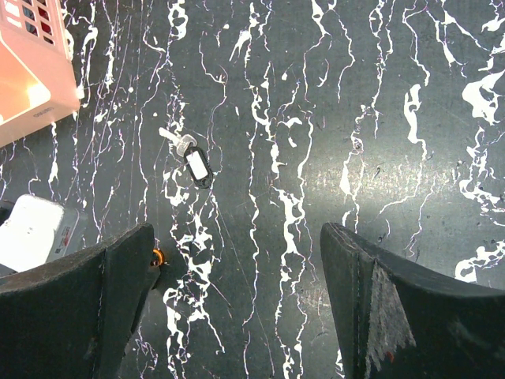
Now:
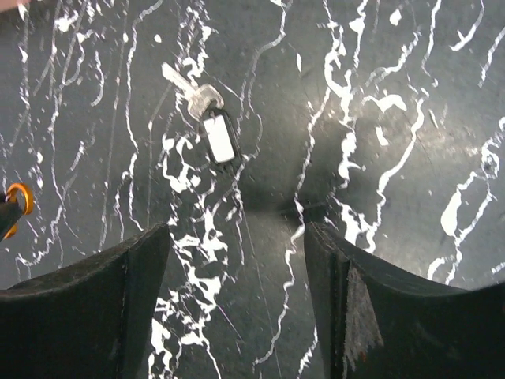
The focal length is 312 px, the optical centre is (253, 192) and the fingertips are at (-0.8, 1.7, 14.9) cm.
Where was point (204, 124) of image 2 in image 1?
[187, 158]
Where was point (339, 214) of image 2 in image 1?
[278, 197]
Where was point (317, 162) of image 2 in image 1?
[258, 167]
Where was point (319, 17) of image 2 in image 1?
[243, 85]
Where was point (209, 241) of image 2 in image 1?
[199, 235]
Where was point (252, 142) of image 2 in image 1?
[217, 163]
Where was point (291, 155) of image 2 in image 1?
[242, 166]
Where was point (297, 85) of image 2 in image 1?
[238, 124]
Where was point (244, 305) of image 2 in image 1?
[228, 277]
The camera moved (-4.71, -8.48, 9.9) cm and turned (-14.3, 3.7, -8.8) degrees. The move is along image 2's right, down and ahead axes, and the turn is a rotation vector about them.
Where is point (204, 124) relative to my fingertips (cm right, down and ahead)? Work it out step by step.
Same point in image 1: (187, 158)
Lens distortion: small
Corrected for the turn = (187, 158) rotated by (14.3, -3.7, 8.8) degrees = (173, 62)
Shift in y = 62 - 124 = -62 px
Pixels from centre = 62 - 192 = -130 px
Depth = (focal length × move down - pixels from centre × move ahead) / shift = (312 × (-8.48) - (-130) × 9.9) / (-62) = (-2645.76 - (-1287)) / (-62) = -1358.76 / (-62) = 21.9 cm
Right of the camera = (x - centre x) × depth / focal length = (204 - 253) × 21.9 / 312 = -3.4 cm
Down from the camera = (y - centre y) × depth / focal length = (124 - 192) × 21.9 / 312 = -4.8 cm
Offset = (right, down, depth) - fingertips = (-3.4, -4.8, 21.9) - (-0.8, 1.7, 14.9) = (-2.6, -6.5, 7.0) cm
Is that point where the fingertips would close? no
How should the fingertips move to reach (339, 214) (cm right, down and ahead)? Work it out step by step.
Same point in image 1: (278, 197)
Lens distortion: small
Corrected for the turn = (278, 197) rotated by (14.3, -3.7, 8.8) degrees = (263, 121)
Shift in y = 121 - 214 = -93 px
Pixels from centre = 121 - 192 = -71 px
Depth = (focal length × move down - pixels from centre × move ahead) / shift = (312 × (-8.48) - (-71) × 9.9) / (-93) = (-2645.76 - (-702.9)) / (-93) = -1942.86 / (-93) = 20.9 cm
Right of the camera = (x - centre x) × depth / focal length = (339 - 253) × 20.9 / 312 = 5.8 cm
Down from the camera = (y - centre y) × depth / focal length = (214 - 192) × 20.9 / 312 = 1.5 cm
Offset = (right, down, depth) - fingertips = (5.8, 1.5, 20.9) - (-0.8, 1.7, 14.9) = (6.6, -0.2, 6.0) cm
Is that point where the fingertips would close? no
